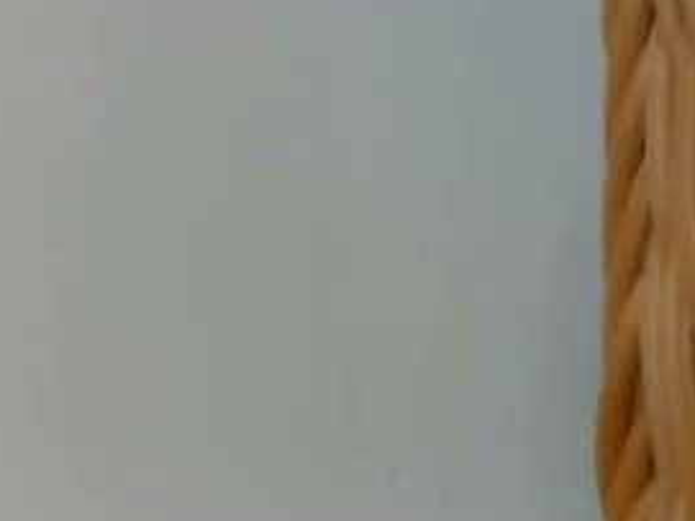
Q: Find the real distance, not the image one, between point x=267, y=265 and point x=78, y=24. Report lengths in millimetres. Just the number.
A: 58
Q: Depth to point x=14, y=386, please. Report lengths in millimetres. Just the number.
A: 278
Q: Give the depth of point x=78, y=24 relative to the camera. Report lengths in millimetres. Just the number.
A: 299
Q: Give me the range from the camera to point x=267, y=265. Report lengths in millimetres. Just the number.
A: 297
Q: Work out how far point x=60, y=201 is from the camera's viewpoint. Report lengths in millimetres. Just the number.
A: 290
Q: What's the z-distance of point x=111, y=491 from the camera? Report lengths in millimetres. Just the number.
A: 281
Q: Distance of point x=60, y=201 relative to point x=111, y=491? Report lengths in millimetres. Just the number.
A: 54
